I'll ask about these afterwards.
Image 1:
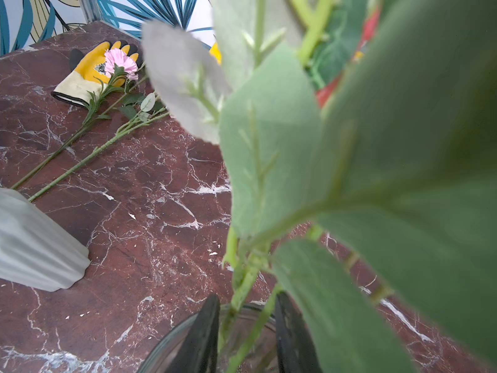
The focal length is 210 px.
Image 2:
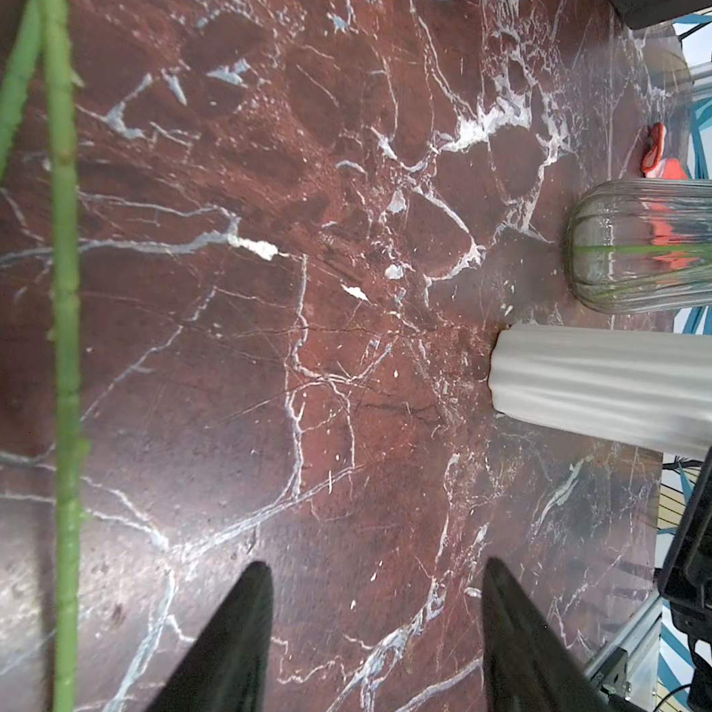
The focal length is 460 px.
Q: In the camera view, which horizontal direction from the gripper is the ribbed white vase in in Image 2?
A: Right
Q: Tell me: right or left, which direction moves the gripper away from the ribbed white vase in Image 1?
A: Right
